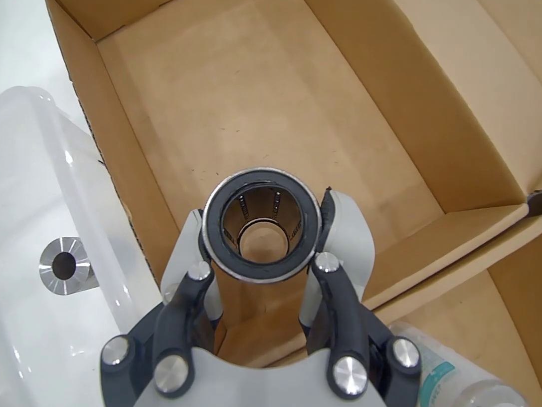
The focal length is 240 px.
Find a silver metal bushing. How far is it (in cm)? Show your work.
Location: (65, 266)
Opposite edges: (54, 239), (73, 292)
Apparent size = √((73 - 54)² + (292 - 239)²) = 56 px
Physical size ≈ 3.8 cm
Distance from the camera = focal length · physical size / apparent size = 240 · 3.8 / 56 = 16.3 cm
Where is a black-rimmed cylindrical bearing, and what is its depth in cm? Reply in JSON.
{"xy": [262, 276], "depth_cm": 10.0}
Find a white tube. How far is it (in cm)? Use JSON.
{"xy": [440, 380], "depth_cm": 10.8}
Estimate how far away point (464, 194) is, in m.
0.16
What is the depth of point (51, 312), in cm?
19.8
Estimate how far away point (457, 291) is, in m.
0.18
